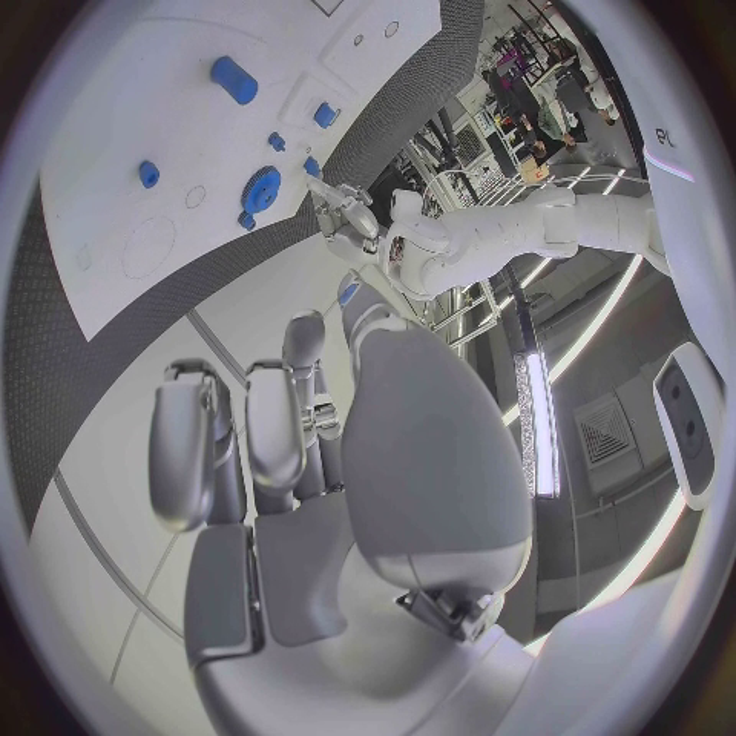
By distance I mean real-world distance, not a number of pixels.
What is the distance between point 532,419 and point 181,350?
150.2 centimetres

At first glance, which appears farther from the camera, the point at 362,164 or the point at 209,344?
the point at 209,344

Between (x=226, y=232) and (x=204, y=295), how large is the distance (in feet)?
0.406

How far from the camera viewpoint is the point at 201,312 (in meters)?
0.938

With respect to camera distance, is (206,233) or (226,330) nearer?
(206,233)

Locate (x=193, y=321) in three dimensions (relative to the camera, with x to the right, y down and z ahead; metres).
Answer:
(-0.910, -0.204, 0.904)

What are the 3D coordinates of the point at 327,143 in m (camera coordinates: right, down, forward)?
(-0.053, -0.292, 0.257)

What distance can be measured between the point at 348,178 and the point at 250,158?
1.198ft

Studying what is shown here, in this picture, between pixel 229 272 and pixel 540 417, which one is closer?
pixel 229 272

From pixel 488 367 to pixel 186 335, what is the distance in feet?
9.308

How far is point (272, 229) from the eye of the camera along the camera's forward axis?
14.16 inches

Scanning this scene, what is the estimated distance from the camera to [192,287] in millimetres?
254

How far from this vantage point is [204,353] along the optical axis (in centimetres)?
92.0

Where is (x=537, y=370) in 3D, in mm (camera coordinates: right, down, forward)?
(552, 7, 502)

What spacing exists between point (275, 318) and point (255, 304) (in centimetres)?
13.9

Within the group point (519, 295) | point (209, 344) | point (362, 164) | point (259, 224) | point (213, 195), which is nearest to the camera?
point (213, 195)

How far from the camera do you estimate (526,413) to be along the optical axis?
49.0cm

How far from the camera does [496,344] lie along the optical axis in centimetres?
226.9

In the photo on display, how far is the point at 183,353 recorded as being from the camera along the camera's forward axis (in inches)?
33.29

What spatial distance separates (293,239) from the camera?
508mm

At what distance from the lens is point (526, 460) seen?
0.444 metres

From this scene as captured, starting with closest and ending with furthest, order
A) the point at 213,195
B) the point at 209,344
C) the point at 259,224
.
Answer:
the point at 213,195 < the point at 259,224 < the point at 209,344

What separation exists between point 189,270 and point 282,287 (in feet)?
3.422
